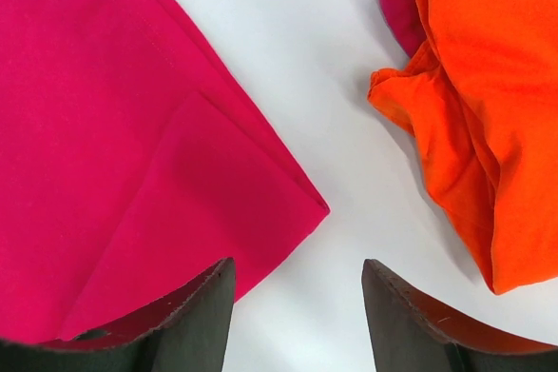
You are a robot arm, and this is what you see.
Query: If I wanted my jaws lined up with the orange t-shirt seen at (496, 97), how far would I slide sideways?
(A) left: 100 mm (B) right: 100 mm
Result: (B)
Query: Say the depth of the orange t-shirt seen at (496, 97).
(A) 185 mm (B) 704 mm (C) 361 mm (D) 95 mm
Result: (A)
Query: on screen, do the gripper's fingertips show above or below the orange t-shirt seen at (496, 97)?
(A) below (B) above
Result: (A)
